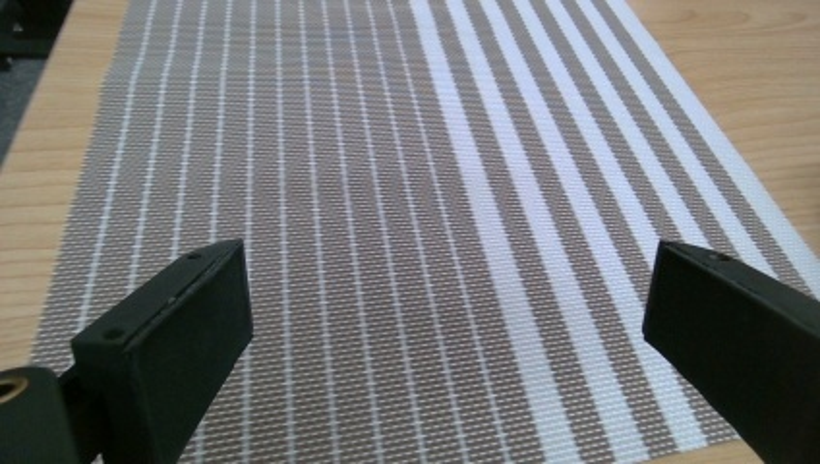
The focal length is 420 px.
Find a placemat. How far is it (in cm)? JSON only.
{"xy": [451, 155], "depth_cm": 18.9}
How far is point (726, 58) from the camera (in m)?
0.260
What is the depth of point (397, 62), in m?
0.218
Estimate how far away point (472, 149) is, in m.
0.193
